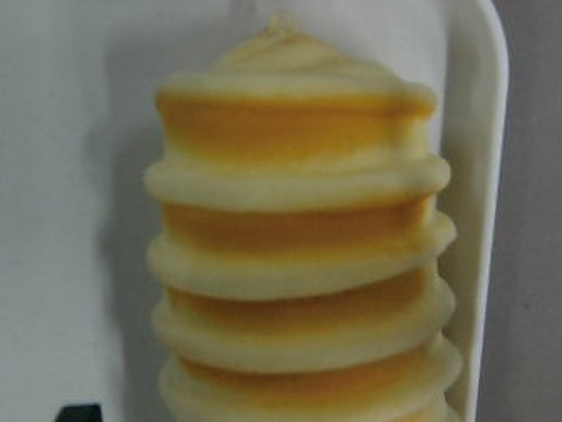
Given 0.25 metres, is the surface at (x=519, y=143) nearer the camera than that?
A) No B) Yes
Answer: B
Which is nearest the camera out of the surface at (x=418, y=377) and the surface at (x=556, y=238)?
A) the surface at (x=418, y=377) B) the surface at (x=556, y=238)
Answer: A
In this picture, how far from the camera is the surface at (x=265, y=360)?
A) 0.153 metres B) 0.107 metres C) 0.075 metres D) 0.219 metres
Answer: A
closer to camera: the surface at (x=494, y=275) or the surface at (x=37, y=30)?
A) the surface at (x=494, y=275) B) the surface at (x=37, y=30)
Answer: B
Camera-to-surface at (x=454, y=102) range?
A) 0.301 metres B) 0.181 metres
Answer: B
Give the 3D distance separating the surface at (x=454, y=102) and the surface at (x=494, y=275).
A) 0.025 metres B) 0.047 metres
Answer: B
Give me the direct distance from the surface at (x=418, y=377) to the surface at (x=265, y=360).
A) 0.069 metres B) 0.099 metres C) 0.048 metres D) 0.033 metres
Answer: D
